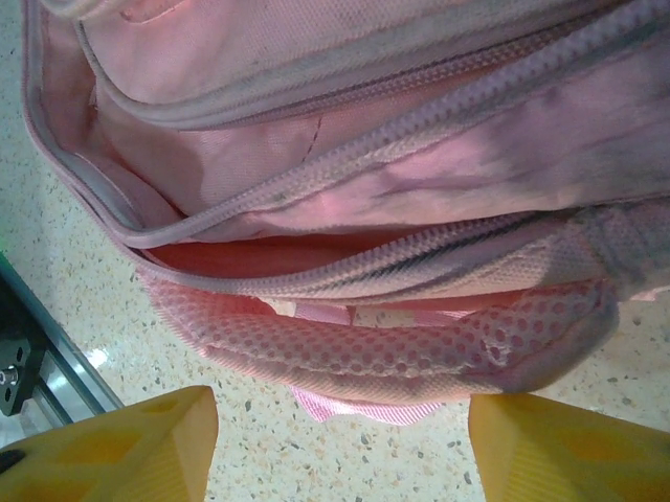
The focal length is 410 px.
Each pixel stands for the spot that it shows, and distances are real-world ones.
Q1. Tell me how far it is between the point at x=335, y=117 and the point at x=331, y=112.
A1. 0.2cm

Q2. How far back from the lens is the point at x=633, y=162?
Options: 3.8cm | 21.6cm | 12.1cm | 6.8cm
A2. 6.8cm

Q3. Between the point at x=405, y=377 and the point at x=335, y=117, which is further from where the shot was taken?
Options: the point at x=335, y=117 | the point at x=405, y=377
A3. the point at x=335, y=117

